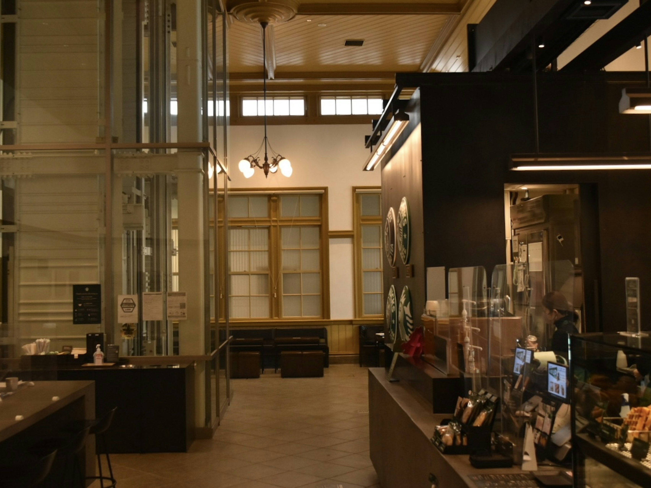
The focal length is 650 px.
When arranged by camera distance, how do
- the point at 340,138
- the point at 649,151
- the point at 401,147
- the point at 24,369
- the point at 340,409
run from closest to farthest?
the point at 24,369 → the point at 649,151 → the point at 401,147 → the point at 340,409 → the point at 340,138

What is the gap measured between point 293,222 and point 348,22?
4.62 meters

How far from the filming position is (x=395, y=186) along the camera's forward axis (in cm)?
726

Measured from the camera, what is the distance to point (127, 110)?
742 cm

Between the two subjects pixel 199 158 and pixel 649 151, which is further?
pixel 199 158

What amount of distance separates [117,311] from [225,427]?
80.0 inches

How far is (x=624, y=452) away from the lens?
1985 mm

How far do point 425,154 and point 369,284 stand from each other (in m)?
7.99

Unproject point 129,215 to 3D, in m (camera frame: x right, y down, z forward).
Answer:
(-2.18, -0.31, 7.23)

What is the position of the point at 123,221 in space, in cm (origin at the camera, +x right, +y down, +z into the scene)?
(-224, -25, 720)

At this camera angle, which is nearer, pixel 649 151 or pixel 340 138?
pixel 649 151

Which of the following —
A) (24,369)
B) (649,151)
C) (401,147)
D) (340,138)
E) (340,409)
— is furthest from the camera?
(340,138)

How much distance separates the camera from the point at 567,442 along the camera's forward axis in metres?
2.67

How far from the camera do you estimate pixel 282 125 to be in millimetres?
13609

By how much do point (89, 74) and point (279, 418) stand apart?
4806mm

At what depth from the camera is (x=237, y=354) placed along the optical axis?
12.2 metres

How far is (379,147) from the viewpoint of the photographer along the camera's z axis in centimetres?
652

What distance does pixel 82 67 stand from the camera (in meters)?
7.33

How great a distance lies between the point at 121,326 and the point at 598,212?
16.2 feet

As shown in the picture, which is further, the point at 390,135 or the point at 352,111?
the point at 352,111

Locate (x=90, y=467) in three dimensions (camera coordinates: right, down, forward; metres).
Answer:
(-1.82, 1.73, 5.01)

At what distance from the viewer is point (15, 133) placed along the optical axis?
23.8ft

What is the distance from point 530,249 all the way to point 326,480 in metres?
3.24
